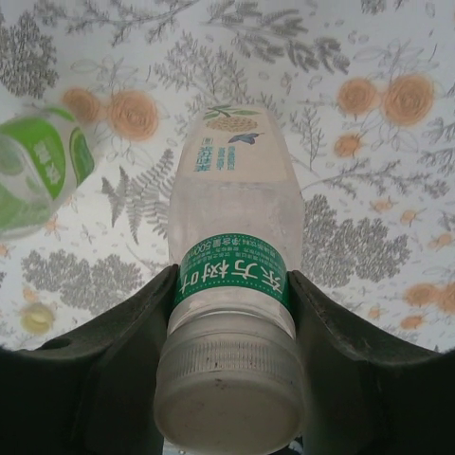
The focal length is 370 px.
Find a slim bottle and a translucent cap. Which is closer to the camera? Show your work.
Slim bottle: at (0, 180), depth ≈ 19.7 cm
Translucent cap: at (229, 395), depth ≈ 9.2 cm
Depths: 9.2 < 19.7
Answer: translucent cap
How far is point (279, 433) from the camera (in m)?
0.101
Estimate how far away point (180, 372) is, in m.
0.093
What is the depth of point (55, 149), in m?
0.237
